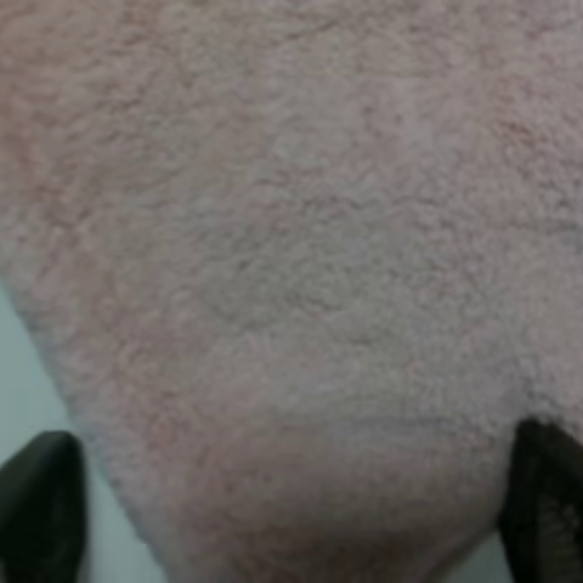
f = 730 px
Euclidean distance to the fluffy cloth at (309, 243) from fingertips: 4.4 centimetres
